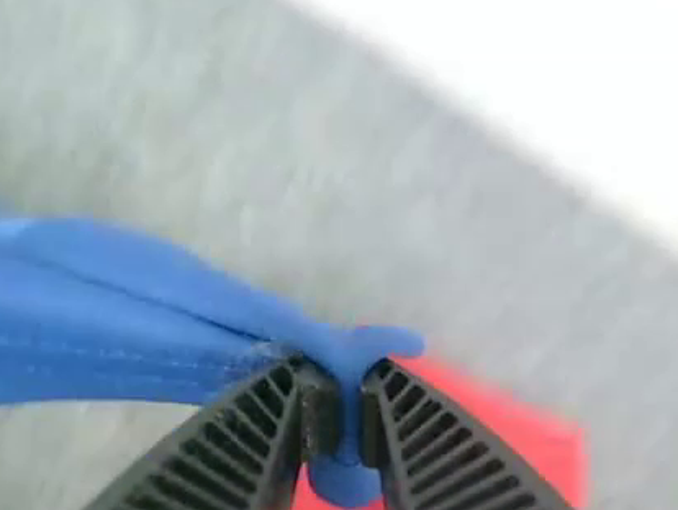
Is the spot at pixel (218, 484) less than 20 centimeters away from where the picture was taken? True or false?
true
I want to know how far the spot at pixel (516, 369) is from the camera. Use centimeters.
around 48.9 centimeters
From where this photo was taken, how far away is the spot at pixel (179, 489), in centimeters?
around 9.4 centimeters
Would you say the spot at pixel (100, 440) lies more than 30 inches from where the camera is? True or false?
false
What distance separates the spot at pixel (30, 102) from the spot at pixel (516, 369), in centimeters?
around 33.3 centimeters
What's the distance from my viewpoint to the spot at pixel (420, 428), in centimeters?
around 11.4 centimeters
